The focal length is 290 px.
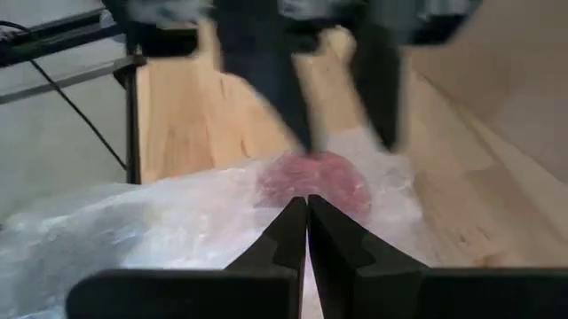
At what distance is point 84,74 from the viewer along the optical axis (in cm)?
149.0

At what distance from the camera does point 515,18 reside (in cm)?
27.1

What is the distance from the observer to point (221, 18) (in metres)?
0.13

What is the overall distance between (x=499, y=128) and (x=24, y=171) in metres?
1.64

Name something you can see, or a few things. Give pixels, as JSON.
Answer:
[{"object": "bubble wrap", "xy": [265, 213]}, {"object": "red mug", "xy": [316, 181]}]

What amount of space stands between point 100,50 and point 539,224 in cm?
192.4

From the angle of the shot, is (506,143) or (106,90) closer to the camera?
(506,143)

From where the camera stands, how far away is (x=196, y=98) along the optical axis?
41.5cm

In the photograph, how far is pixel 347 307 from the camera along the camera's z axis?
63mm

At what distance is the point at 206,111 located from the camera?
1.312 ft

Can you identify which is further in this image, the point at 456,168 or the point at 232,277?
the point at 456,168

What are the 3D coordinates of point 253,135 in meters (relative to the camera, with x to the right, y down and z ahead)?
(-0.039, -0.032, 0.366)

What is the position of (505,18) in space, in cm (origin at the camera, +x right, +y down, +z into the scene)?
(21.7, -14.0, 27.9)

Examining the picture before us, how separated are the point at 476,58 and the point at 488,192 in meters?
0.15

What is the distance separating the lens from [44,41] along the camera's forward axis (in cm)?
50.5

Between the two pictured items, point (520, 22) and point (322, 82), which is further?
point (322, 82)

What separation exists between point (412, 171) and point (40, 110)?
1746mm

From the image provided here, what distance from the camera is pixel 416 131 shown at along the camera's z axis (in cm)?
34.2
